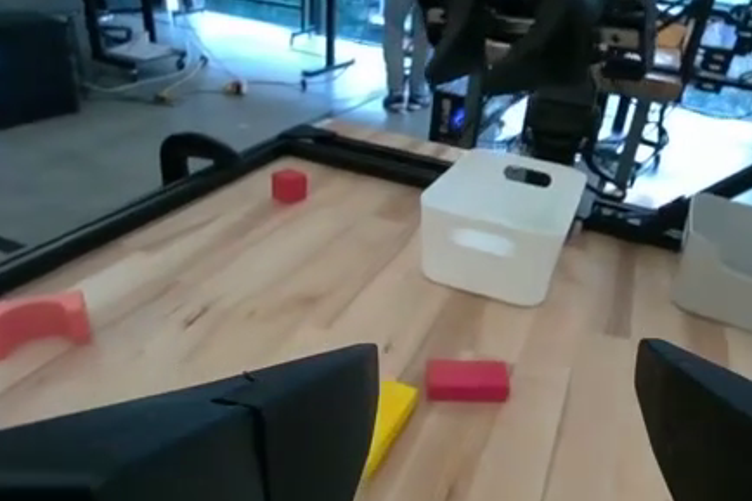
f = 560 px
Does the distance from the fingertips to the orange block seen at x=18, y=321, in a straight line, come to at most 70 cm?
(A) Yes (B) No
(A)
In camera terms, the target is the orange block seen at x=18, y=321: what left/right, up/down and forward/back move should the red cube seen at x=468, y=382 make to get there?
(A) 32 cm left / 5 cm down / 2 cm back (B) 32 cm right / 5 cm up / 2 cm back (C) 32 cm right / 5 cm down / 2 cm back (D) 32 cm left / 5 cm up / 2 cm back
(D)
